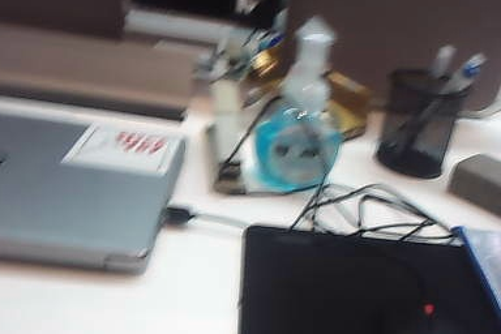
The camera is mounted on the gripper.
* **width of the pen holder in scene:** 7.7 centimeters
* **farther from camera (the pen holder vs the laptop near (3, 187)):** The pen holder
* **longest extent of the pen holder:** 11.4 centimeters
